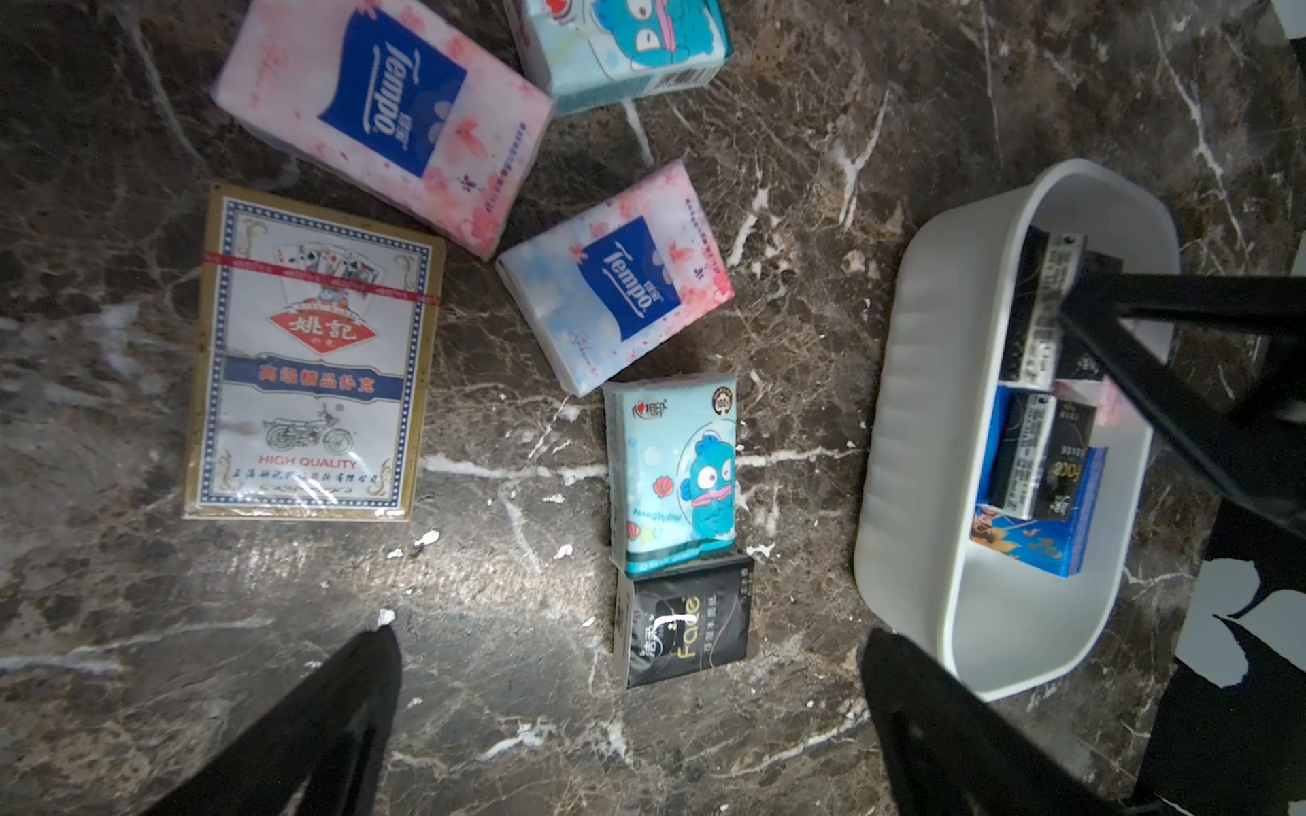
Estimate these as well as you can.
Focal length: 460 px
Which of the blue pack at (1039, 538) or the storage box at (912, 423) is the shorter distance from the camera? The storage box
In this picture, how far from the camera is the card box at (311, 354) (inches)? 5.3 in
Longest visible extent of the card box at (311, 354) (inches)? 3.4 in
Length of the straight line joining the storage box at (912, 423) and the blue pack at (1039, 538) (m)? 0.130 m
